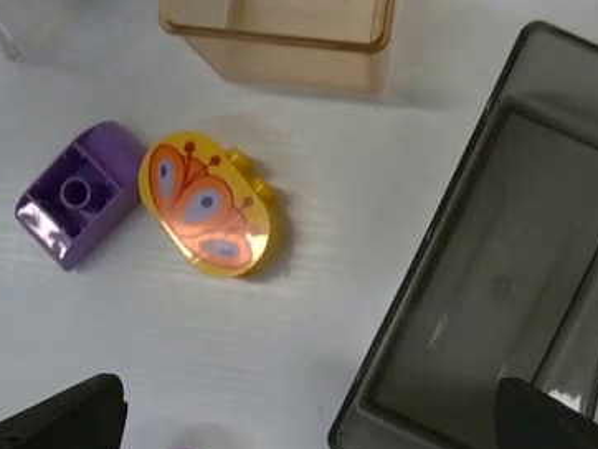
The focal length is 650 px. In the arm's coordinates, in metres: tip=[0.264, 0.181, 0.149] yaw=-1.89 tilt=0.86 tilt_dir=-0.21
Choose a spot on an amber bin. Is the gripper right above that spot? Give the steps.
Amber bin: pixel (281, 0)
Spot straight below the gripper: (360, 347)
Error right in the image ≈ -0.035 m
Error up in the image ≈ 0.151 m
Image right, in the arm's axes = (cos(yaw), sin(yaw)) = (cos(-1.89), sin(-1.89)) = (-0.314, -0.949)
Image up, in the arm's axes = (-sin(yaw), cos(yaw)) = (0.949, -0.314)
Move = error right × image right + error up × image up = -0.035 × (-0.314, -0.949) + 0.151 × (0.949, -0.314) = (0.154, -0.014) m
New position = tip + move = (0.264, 0.181) + (0.154, -0.014) = (0.418, 0.167) m
Length of the move = √(0.154² + (-0.014)²) = 0.155 m
Lined up (within 0.02 m)? 0.155 ≥ 0.02, so no
